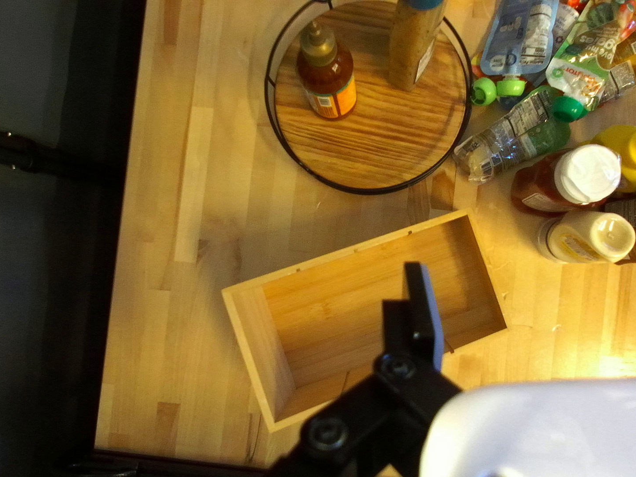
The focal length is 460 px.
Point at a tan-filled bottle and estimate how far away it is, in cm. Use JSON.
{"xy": [410, 52], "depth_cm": 44.8}
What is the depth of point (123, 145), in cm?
80.2
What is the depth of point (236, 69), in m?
0.58
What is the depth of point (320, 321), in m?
0.56
